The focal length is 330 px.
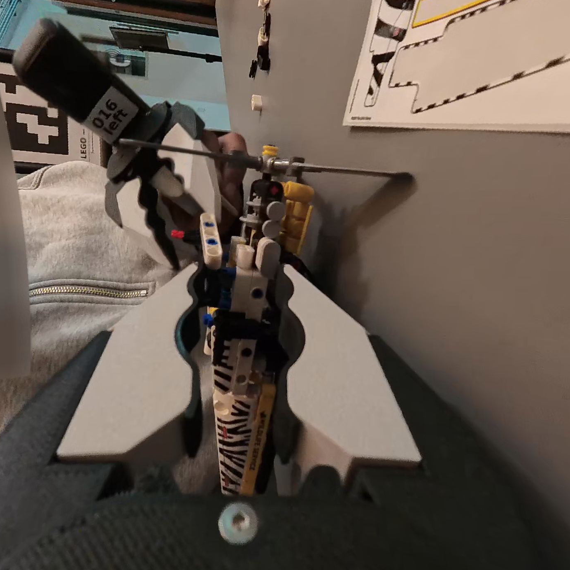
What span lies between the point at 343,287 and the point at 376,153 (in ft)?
0.195

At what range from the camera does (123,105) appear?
251 millimetres

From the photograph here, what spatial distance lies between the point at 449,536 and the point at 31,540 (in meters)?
0.065

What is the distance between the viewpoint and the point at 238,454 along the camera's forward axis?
18.7 cm

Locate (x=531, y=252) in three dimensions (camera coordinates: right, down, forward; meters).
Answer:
(0.055, -0.007, 0.084)

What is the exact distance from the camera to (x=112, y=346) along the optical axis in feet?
0.268

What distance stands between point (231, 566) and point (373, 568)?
0.019 metres

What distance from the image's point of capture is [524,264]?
85mm

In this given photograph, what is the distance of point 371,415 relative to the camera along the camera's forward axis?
0.073m

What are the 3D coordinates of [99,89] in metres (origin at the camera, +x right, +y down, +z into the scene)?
(-0.138, -0.143, 0.231)

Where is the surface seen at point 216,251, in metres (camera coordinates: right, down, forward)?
(-0.033, -0.015, 0.147)

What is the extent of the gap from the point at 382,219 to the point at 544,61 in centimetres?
6.2

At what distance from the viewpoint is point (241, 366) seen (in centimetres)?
15.9

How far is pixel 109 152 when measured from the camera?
68.5cm

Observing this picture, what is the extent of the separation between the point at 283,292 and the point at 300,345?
3.6 centimetres

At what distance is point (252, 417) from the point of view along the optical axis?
176 mm

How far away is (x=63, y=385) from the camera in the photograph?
6.9 cm
